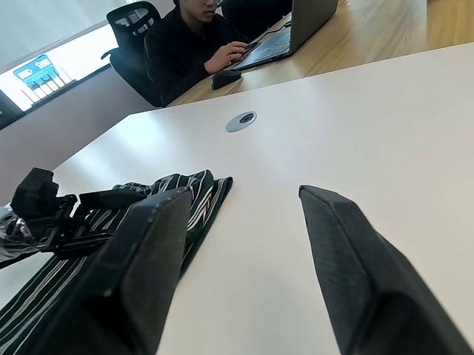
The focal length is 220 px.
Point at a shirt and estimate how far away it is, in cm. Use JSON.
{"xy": [173, 36], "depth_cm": 98.4}
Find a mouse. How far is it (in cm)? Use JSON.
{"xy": [223, 78], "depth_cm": 65.5}
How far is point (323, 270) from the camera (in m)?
0.08
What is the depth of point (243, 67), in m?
0.69
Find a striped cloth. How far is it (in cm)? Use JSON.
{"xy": [22, 316], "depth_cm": 26.1}
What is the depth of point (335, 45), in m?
0.49
